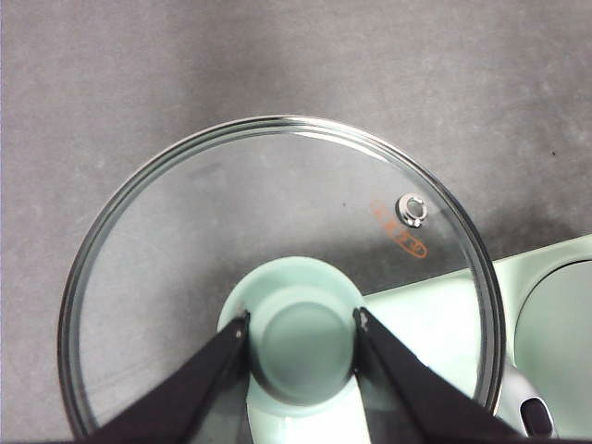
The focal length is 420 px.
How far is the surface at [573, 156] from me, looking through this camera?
0.430 metres
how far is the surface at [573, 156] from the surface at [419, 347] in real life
0.285 metres
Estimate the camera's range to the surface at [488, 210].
0.409 metres
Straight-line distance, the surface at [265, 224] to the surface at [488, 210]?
0.216 metres
